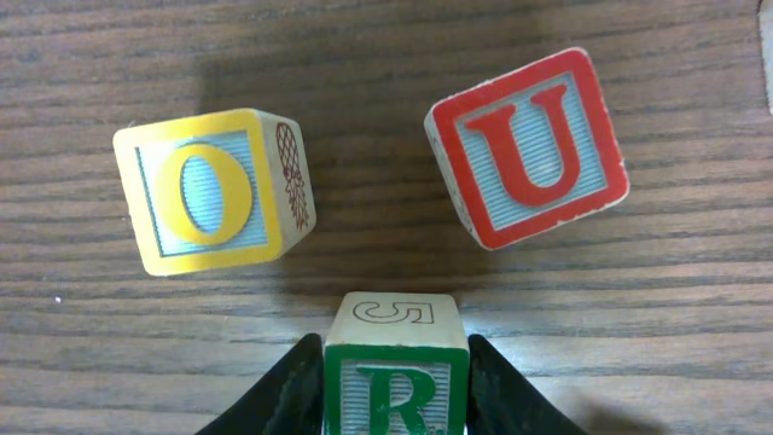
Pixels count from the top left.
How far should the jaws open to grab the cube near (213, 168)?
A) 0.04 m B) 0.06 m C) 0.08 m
A
